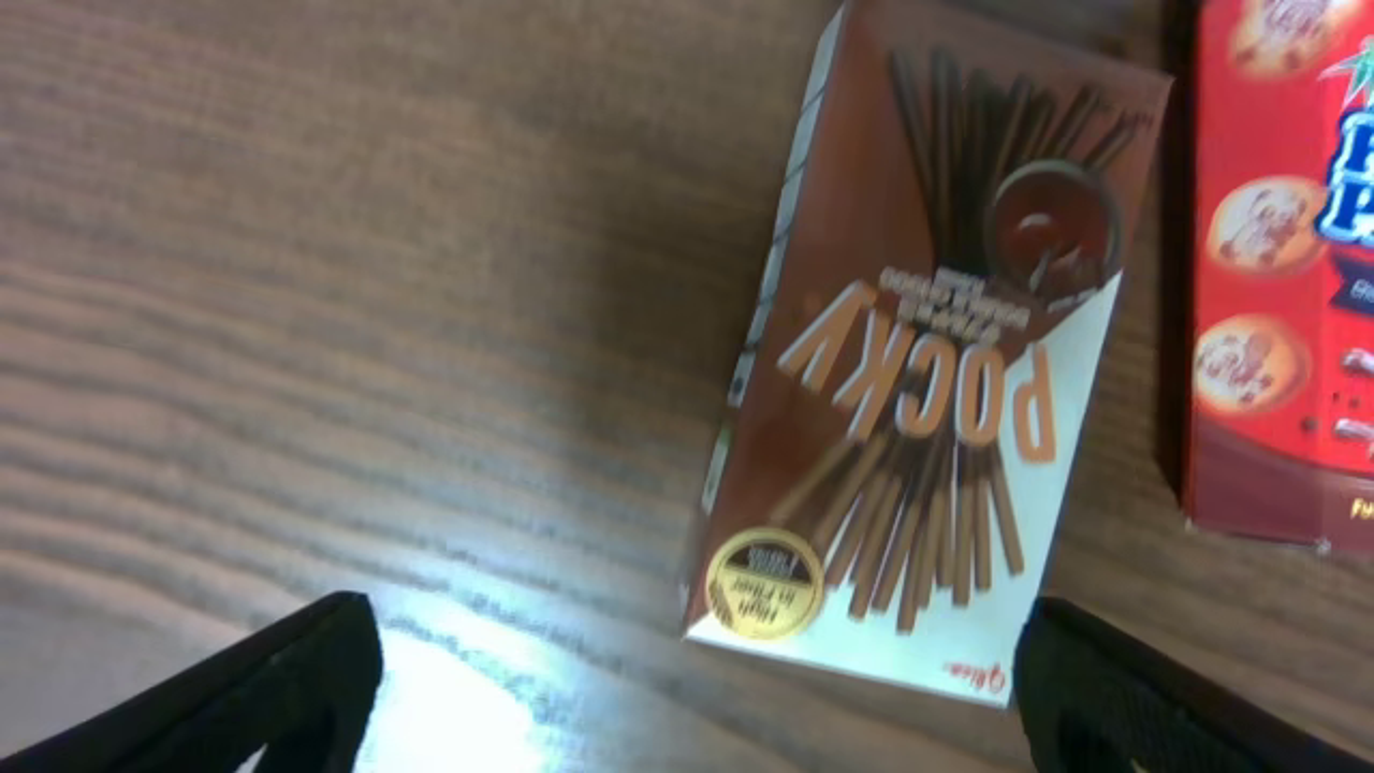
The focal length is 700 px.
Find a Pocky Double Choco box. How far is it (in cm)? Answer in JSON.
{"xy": [975, 140], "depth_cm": 15.3}
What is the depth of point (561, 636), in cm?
17.5
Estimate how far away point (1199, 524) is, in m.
0.163
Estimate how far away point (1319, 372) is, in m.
0.143
